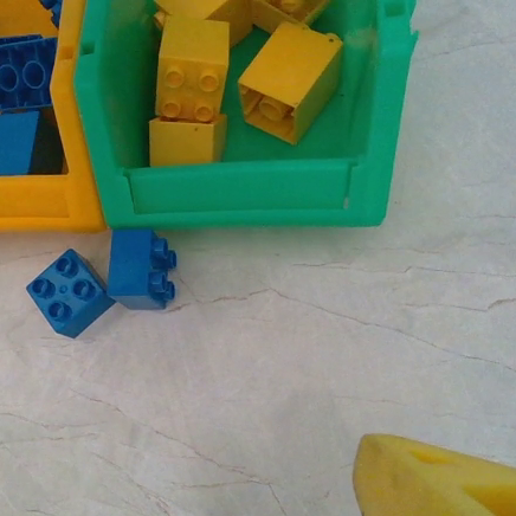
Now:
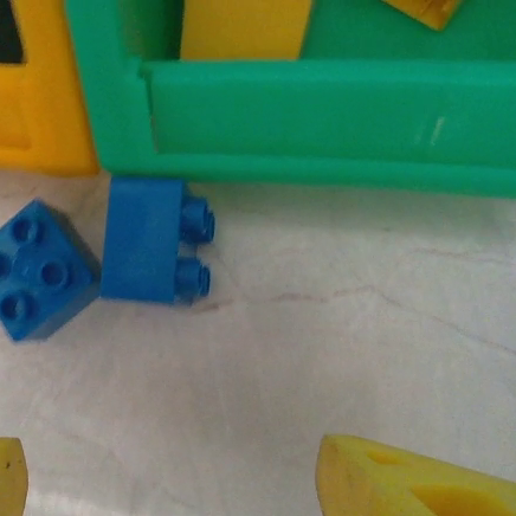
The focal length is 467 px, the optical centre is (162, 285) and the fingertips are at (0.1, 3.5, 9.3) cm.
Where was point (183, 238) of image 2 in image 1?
[153, 261]
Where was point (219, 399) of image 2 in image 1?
[183, 364]
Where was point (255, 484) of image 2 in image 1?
[208, 418]
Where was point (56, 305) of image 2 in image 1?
[82, 310]
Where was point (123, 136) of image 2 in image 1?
[118, 206]
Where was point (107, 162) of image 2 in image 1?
[109, 222]
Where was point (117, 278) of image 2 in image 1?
[116, 284]
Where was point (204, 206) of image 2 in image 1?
[164, 242]
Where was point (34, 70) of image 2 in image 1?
[72, 176]
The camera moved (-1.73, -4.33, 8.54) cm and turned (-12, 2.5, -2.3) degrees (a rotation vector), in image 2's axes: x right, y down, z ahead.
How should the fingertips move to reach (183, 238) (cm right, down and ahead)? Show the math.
In image 1: (153, 261)
Lens distortion: small
Without the rotation = (153, 261) rotated by (12, -2.5, 2.3) degrees = (135, 159)
Disparity in y = 159 - 238 = -79 px
Pixels from centre = 159 - 285 = -126 px
Depth = (focal length * move down - pixels from centre * move ahead) / disparity = (467 * (-4.33) - (-126) * 8.54) / (-79) = (-2022.11 - (-1076.04)) / (-79) = -946.07 / (-79) = 12.0 cm
Right of the camera = (x - centre x) * depth / focal length = (183 - 162) * 12.0 / 467 = 0.5 cm
Down from the camera = (y - centre y) * depth / focal length = (238 - 285) * 12.0 / 467 = -1.2 cm
From the fingertips = (right, down, depth) - fingertips = (0.5, -1.2, 12.0) - (0.1, 3.5, 9.3) = (0.4, -4.7, 2.7) cm
Would closing now pinch that exact spot? no
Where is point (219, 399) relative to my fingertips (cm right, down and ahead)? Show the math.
In image 1: (183, 364)
Lens distortion: small
Without the rotation = (183, 364) rotated by (12, -2.5, 2.3) degrees = (161, 266)
Disparity in y = 266 - 399 = -133 px
Pixels from centre = 266 - 285 = -19 px
Depth = (focal length * move down - pixels from centre * move ahead) / disparity = (467 * (-4.33) - (-19) * 8.54) / (-133) = (-2022.11 - (-162.26)) / (-133) = -1859.85 / (-133) = 14.0 cm
Right of the camera = (x - centre x) * depth / focal length = (219 - 162) * 14.0 / 467 = 1.7 cm
Down from the camera = (y - centre y) * depth / focal length = (399 - 285) * 14.0 / 467 = 3.4 cm
From the fingertips = (right, down, depth) - fingertips = (1.7, 3.4, 14.0) - (0.1, 3.5, 9.3) = (1.6, -0.1, 4.7) cm
Would closing now pinch that exact spot? no
